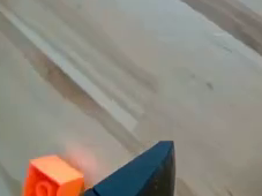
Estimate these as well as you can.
Query: the depth at the table @ (192,33) in millimeters? Format: JSON
Result: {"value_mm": 209}
Query: The spot at pixel (222,109) and the table @ (192,33): distance in millimeters? Format: JSON
Result: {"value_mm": 46}
Query: Is the spot at pixel (258,38) nearer the camera than the spot at pixel (1,192), or is it the reverse? Format: JSON
Result: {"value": "spot at pixel (258,38)"}
Query: how far the spot at pixel (41,124) from the spot at pixel (1,192)
Use millimeters. Format: JSON
Result: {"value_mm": 74}
Query: how far is the spot at pixel (37,107) from the spot at pixel (152,124) in real life
Use millimeters. Format: JSON
Result: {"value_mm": 103}
Query: How long would a straight line from the spot at pixel (258,38) to the spot at pixel (75,192) be in millimeters? Format: JSON
Result: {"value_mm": 158}
Query: Given 150 millimetres, is the spot at pixel (37,107) nearer the camera than that? Format: JSON
Result: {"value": false}
